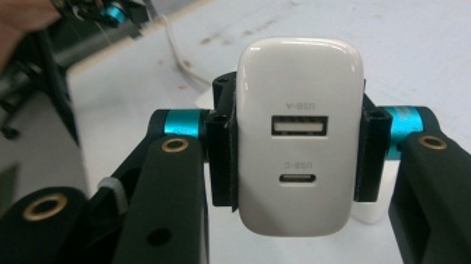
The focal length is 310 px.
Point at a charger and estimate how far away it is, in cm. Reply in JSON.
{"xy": [294, 84], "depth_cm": 8.6}
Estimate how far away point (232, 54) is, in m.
0.443
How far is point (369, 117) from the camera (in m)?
0.088
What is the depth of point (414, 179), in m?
0.071
